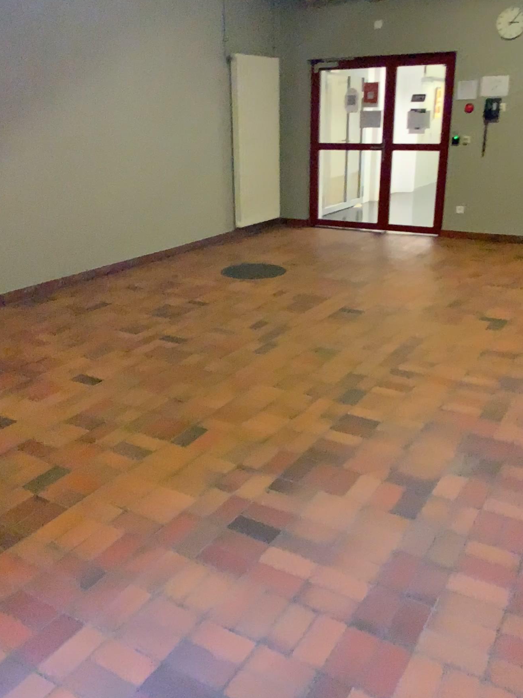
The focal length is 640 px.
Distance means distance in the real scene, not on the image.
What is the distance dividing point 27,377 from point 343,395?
1910 mm

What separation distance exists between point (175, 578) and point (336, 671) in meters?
0.64

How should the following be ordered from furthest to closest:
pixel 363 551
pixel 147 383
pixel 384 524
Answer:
1. pixel 147 383
2. pixel 384 524
3. pixel 363 551

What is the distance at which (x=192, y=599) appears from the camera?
2105 millimetres

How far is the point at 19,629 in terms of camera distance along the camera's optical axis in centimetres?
200

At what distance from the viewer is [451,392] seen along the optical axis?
142 inches

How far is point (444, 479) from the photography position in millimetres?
2769

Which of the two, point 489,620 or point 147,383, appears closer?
point 489,620

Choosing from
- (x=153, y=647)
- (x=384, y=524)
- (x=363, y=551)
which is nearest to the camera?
(x=153, y=647)

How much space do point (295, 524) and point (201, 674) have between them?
0.76 metres

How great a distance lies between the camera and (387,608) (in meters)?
2.06

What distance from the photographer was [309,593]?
83.6 inches

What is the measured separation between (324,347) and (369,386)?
0.67 meters

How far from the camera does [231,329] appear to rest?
4668 millimetres

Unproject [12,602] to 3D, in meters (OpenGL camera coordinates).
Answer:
(-0.81, -0.82, -2.11)

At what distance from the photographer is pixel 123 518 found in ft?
8.28

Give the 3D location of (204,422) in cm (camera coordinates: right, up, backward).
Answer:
(-29, -38, -329)

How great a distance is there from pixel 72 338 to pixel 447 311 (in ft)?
9.33

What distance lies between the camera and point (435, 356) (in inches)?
162

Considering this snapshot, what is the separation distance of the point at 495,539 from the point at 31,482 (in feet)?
6.29

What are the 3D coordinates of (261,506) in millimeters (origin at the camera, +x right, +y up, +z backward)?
(2, -637, -2598)

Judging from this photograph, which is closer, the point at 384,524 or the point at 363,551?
the point at 363,551
